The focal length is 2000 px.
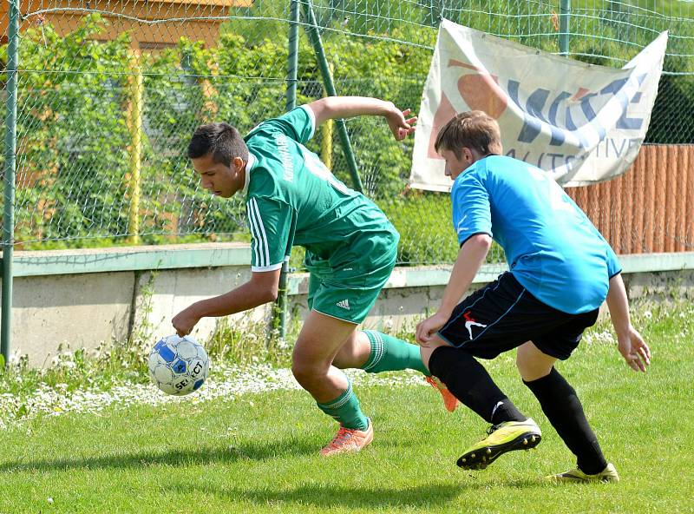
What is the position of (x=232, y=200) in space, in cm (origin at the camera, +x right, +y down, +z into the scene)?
(-92, -46, 1614)

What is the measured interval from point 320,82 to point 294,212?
6602 mm

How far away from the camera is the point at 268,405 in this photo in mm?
12992

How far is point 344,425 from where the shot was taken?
35.5 ft

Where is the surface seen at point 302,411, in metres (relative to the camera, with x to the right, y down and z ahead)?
(-0.28, 0.98, 12.64)

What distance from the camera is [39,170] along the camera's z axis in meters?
14.1

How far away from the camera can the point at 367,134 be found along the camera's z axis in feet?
56.0

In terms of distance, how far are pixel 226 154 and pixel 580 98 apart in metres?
9.25

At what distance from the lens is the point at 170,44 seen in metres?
15.7

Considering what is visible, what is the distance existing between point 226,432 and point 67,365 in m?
2.55

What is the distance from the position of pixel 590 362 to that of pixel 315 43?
3280 mm

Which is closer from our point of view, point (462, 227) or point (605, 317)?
point (462, 227)

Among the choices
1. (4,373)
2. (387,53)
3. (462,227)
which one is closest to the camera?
(462,227)

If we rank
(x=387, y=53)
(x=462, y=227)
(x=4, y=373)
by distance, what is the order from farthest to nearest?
(x=387, y=53)
(x=4, y=373)
(x=462, y=227)

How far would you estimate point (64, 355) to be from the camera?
1388 centimetres

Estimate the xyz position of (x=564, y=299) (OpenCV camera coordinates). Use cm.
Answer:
(91, 18, 836)

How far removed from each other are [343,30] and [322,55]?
2.19 feet

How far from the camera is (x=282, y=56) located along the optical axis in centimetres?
1620

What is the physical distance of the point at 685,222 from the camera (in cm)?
2084

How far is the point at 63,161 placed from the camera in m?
14.3

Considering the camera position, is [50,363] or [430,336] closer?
[430,336]

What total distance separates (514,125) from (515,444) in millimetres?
9582

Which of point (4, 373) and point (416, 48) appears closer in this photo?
point (4, 373)
